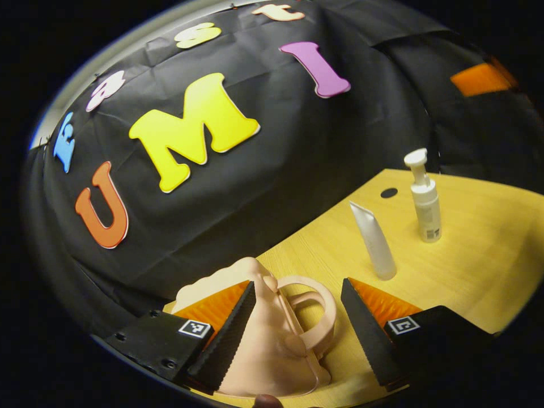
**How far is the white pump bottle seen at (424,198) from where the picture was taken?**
Around 18.8cm.

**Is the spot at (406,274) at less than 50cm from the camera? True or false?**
true

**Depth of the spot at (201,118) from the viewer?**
I'd estimate 42.2cm.

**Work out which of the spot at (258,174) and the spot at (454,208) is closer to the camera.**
Should be the spot at (454,208).

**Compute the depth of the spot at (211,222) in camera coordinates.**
Close to 48.6cm.

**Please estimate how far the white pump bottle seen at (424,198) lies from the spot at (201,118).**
54.6cm or so.

